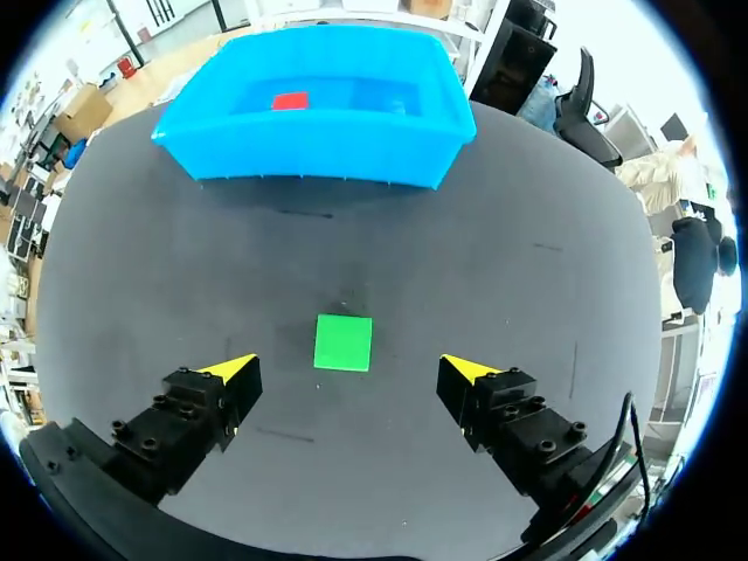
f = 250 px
Question: What's the green cube's width? Answer in meters.
Answer: 0.028 m

Question: Estimate the distance from the camera to the blue plastic box. Answer in meters.
Answer: 0.115 m

